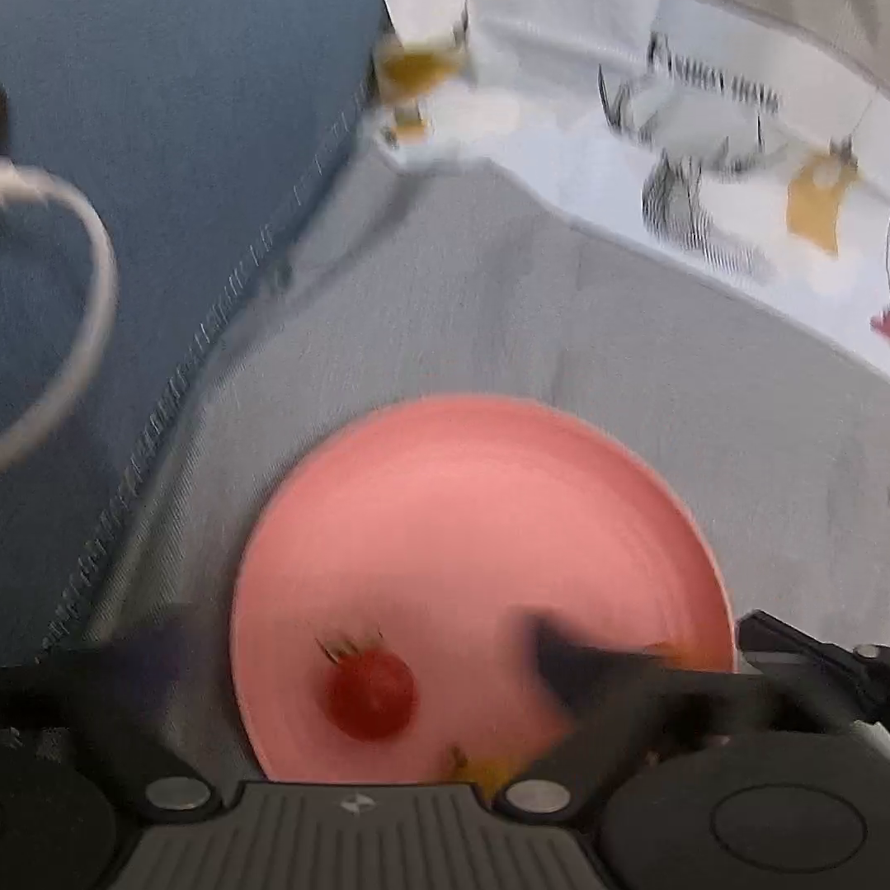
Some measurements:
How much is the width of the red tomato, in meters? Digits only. 0.030
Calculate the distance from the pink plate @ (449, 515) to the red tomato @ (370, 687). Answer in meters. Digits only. 0.081
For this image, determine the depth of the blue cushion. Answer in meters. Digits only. 0.186
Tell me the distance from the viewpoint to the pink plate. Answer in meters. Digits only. 0.243
